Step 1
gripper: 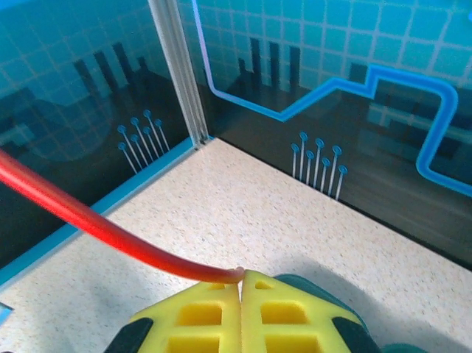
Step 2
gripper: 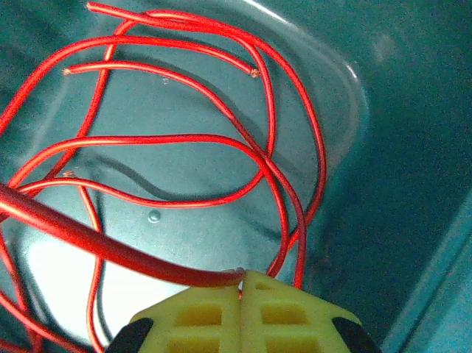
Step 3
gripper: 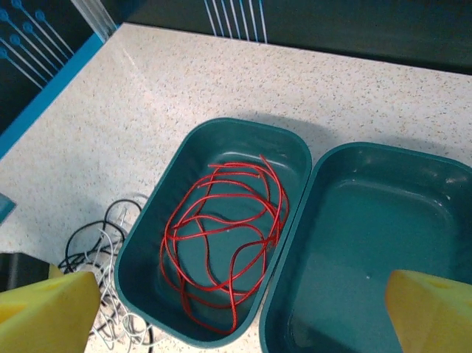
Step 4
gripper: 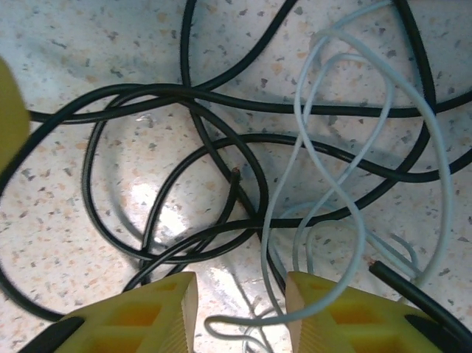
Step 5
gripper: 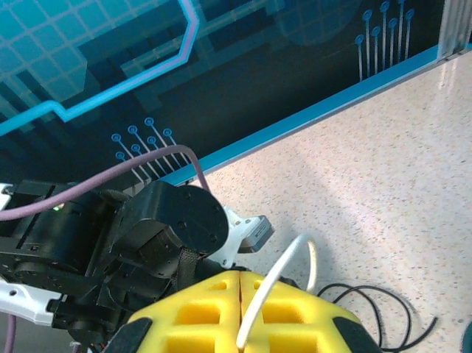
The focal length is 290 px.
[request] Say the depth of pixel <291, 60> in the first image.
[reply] approx. 48.7 cm
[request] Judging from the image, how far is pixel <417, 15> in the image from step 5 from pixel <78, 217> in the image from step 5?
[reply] approx. 70.1 cm
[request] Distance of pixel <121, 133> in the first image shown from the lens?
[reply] approx. 67.5 cm
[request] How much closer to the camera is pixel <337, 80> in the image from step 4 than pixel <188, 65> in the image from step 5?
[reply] 41.3 cm
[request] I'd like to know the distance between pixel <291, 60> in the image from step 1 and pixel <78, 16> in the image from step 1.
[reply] approx. 38.7 cm
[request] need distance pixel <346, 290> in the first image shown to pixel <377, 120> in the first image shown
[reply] approx. 28.1 cm
